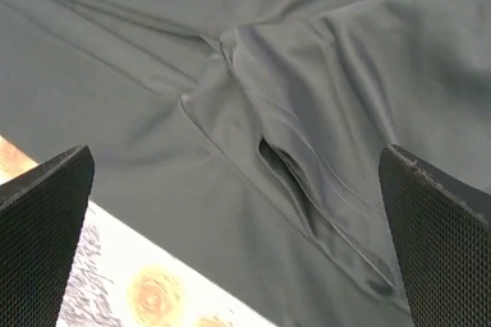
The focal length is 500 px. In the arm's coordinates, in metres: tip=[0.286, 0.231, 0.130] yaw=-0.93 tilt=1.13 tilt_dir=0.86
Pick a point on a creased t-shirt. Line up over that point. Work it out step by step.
Creased t-shirt: at (215, 24)
Going straight down, the gripper lands at: (333, 174)
Gap right in the picture ~ -0.068 m
Gap up in the picture ~ 0.088 m
Picture right, in the arm's axes = (cos(yaw), sin(yaw)) = (cos(-0.93), sin(-0.93)) = (0.598, -0.802)
Picture up, in the arm's axes = (-sin(yaw), cos(yaw)) = (0.802, 0.598)
Move = gap right * picture right + gap up * picture up = -0.068 * (0.598, -0.802) + 0.088 * (0.802, 0.598) = (0.030, 0.107) m
Goal = tip + move = (0.286, 0.231) + (0.030, 0.107) = (0.316, 0.338) m
Length of the move = sqrt(0.030**2 + 0.107**2) = 0.111 m
Lined up before the move (within 0.02 m)? 0.111 >= 0.02, so no
